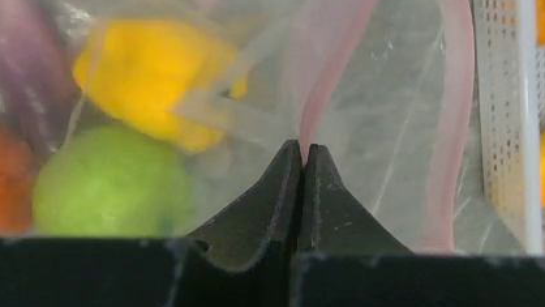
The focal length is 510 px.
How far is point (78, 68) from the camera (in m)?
0.31
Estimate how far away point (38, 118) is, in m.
0.31
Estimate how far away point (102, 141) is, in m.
0.29
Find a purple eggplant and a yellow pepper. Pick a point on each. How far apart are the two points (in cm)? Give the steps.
Purple eggplant: at (22, 45), depth ≈ 30.8 cm
Yellow pepper: at (138, 65), depth ≈ 30.0 cm
Difference across the image ≈ 7.6 cm
Depth difference = 30.8 - 30.0 = 0.8 cm
Distance = √(difference across the image² + depth difference²) = √(7.6² + 0.8²) = 7.6 cm
